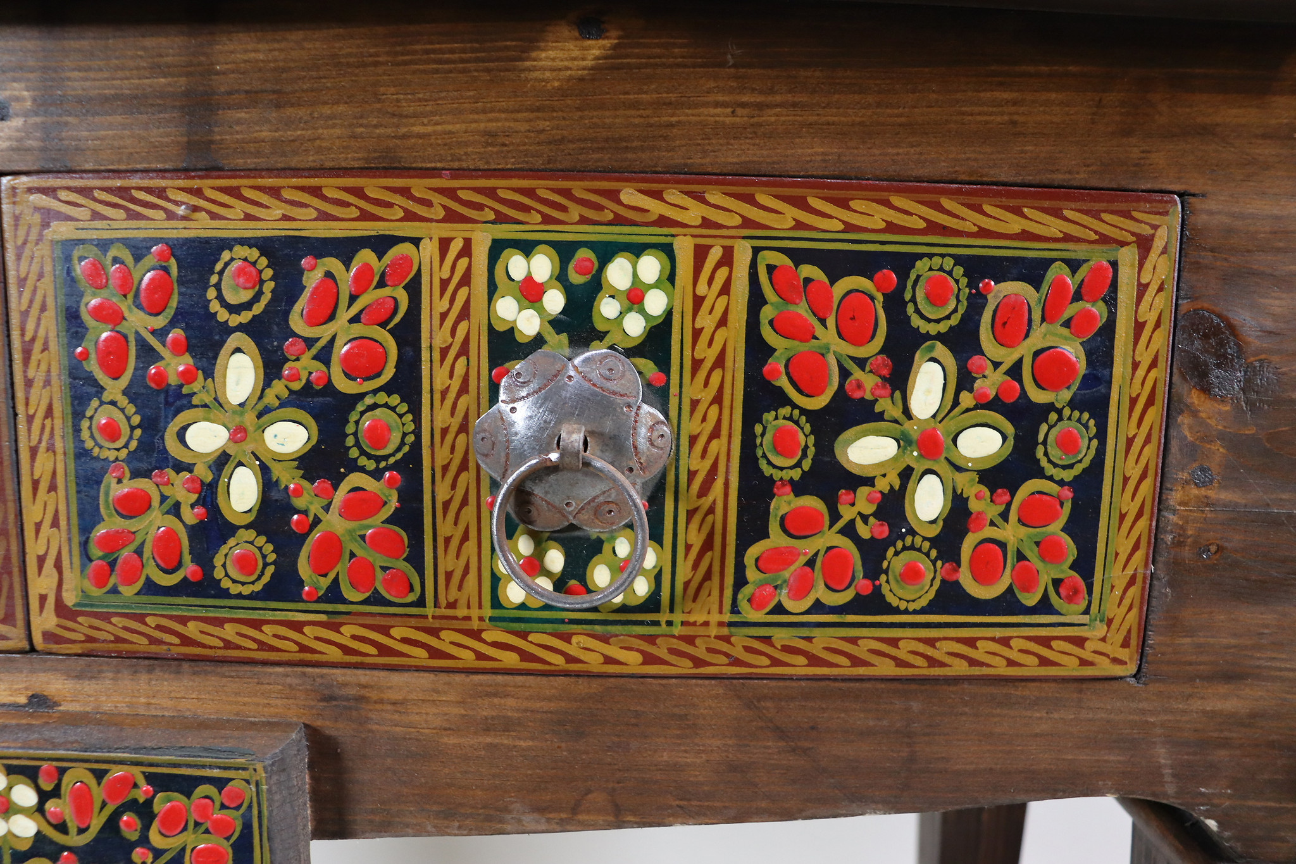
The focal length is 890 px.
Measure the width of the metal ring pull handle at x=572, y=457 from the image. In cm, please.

6.2 centimetres

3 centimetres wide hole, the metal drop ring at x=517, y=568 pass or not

no

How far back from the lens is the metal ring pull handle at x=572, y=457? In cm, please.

27.1 centimetres

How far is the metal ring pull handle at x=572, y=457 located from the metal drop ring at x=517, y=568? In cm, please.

4.0 centimetres

